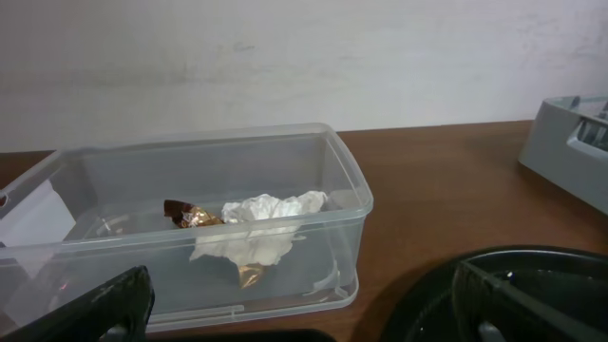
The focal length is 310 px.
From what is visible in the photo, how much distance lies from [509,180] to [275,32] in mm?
444

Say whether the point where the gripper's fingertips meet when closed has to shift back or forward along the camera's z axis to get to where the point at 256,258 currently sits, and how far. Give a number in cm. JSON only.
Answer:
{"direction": "forward", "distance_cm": 15.5}

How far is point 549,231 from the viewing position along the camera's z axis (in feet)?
1.190

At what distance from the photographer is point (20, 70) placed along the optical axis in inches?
20.51

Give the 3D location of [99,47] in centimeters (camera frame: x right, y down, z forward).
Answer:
(-34.7, -21.0, 51.5)

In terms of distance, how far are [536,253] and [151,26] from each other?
0.618 m

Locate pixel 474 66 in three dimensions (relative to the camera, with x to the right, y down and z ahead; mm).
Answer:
(328, -205, 592)

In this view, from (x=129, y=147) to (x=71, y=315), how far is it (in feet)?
1.132

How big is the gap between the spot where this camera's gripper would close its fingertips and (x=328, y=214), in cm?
14.0

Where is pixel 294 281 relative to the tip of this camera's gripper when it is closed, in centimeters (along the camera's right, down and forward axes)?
(-0.9, 6.5, 18.3)

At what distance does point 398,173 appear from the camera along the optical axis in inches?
19.14

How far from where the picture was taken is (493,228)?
37.0 cm

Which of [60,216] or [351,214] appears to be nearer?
[351,214]

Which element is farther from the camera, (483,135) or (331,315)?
(483,135)

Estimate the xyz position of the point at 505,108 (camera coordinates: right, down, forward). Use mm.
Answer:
(422, -133, 642)

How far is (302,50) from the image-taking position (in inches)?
21.61

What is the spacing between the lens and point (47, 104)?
1.810 ft

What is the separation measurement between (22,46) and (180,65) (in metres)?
0.248

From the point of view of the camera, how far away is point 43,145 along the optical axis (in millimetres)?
587

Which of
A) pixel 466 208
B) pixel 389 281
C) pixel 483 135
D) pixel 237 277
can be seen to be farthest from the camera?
pixel 483 135

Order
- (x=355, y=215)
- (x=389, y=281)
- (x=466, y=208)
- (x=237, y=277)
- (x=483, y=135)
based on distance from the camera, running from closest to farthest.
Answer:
(x=355, y=215) < (x=237, y=277) < (x=389, y=281) < (x=466, y=208) < (x=483, y=135)

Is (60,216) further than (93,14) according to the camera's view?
No

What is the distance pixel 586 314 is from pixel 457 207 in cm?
16.7

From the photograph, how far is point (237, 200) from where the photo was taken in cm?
42.2

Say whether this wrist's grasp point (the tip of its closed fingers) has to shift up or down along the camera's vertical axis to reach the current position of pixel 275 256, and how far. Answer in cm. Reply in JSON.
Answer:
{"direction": "down", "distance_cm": 3.5}

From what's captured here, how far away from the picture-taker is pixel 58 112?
0.560 metres

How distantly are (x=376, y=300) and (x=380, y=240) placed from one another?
8.3 cm
